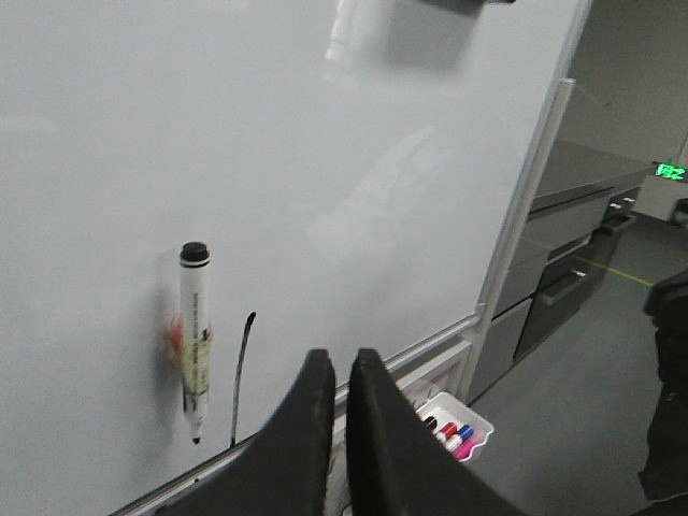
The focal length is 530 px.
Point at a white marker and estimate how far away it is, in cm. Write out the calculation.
Pixel: (195, 258)
Edges: (181, 343), (210, 342)
Apparent size = √((210 - 181)² + (343 - 342)²) = 29 px
Real size ≈ 1.6 cm
Distance = focal length × real size / apparent size = 530 × 1.6 / 29 = 29.2 cm
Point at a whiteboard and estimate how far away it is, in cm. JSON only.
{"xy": [340, 142], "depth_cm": 36.2}
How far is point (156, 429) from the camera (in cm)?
33.1
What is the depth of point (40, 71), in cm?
20.9
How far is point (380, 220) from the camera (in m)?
0.44
